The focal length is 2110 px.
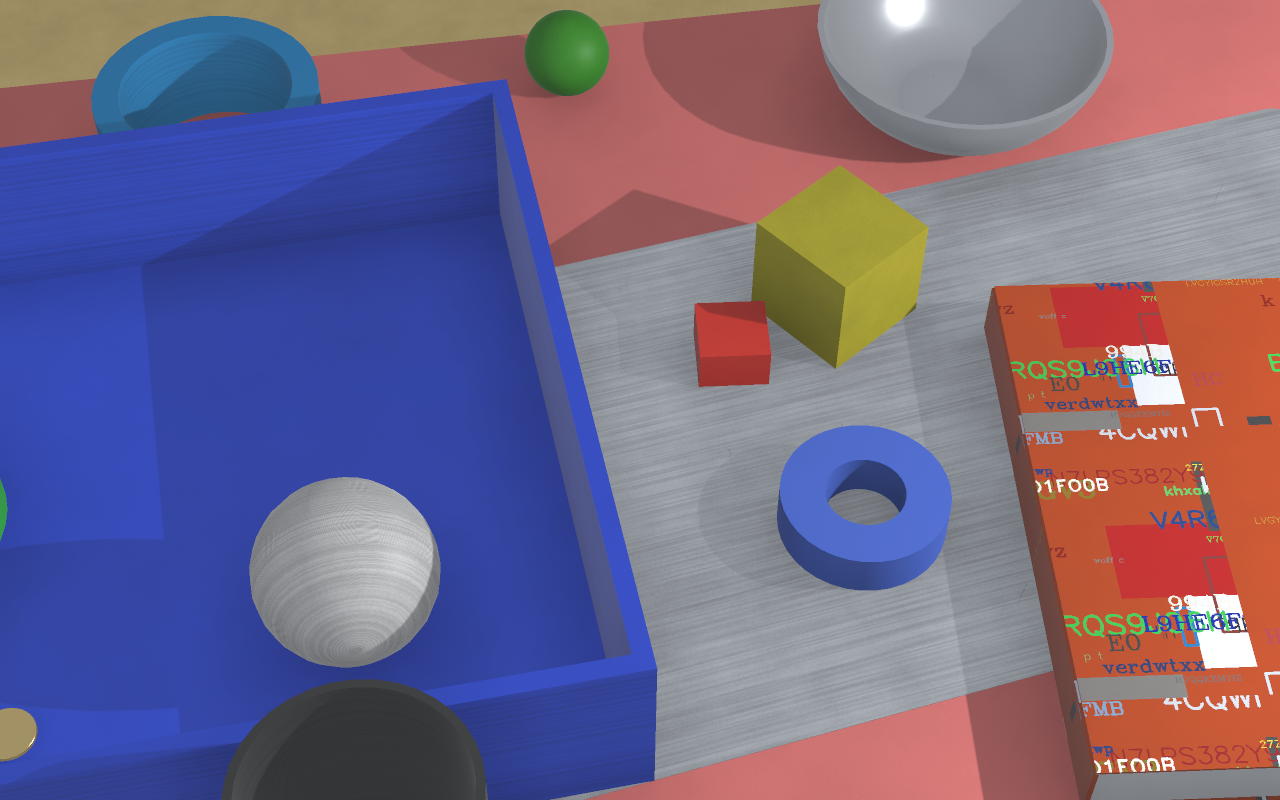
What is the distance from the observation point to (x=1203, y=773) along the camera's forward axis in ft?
2.440

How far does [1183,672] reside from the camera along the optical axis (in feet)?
2.502

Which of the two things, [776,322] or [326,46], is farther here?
[326,46]

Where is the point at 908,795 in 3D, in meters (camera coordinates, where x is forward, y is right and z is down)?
(0.759, 0.097, 0.142)

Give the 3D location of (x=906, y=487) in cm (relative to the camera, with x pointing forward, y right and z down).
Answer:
(82.4, 10.4, 3.4)

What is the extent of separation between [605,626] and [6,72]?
1.735 m

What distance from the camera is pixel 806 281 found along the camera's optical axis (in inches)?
34.20

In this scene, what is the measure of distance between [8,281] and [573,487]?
0.280 metres

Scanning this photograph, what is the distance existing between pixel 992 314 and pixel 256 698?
34.2 centimetres

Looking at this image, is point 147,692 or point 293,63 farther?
point 293,63

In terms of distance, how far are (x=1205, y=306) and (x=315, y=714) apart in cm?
42.1

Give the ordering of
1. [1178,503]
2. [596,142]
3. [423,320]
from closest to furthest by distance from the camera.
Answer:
[1178,503]
[423,320]
[596,142]

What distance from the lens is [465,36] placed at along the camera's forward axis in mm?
2353

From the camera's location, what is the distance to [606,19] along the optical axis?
2.373m

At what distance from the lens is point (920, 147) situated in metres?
0.947

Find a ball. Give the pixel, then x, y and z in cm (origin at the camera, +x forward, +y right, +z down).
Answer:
(566, 53), at (96.6, -3.4, -15.9)

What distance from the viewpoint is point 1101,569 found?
79.2 centimetres

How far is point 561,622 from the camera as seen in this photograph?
802mm
